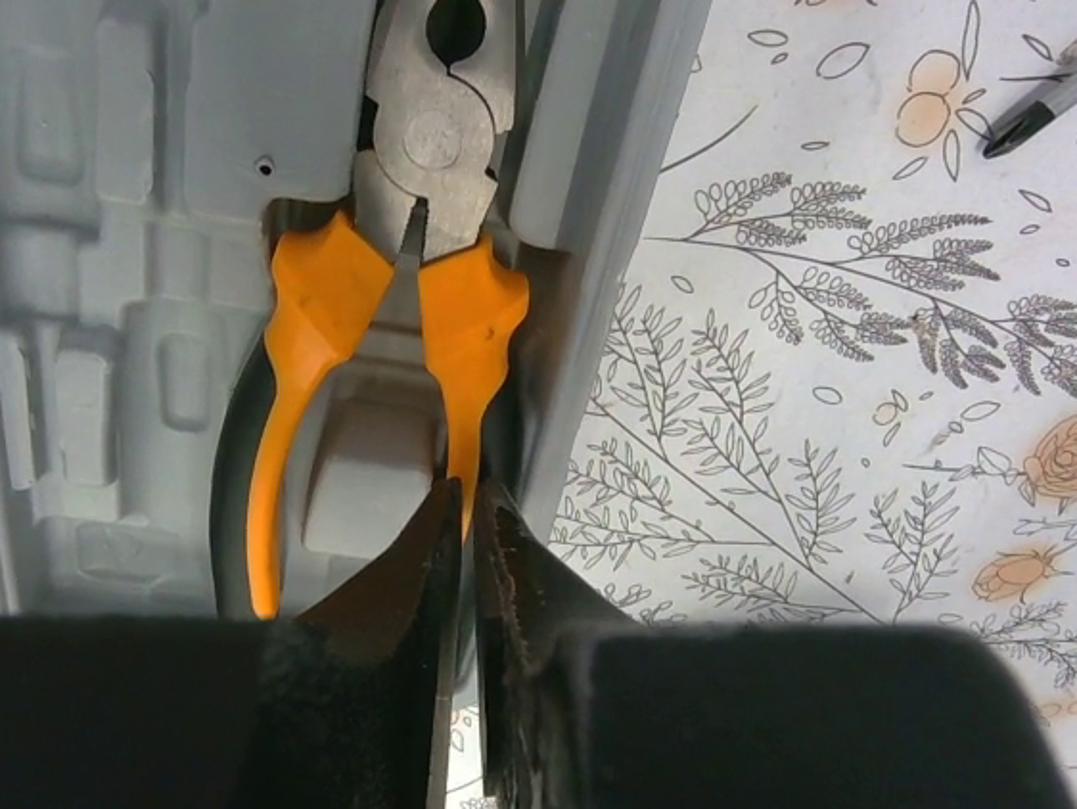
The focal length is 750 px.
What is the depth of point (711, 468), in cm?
18.2
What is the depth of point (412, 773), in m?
0.06
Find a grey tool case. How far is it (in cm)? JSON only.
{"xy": [87, 112], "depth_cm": 12.3}
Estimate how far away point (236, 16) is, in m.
0.11
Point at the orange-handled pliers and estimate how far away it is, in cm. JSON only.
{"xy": [445, 66], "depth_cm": 11.5}
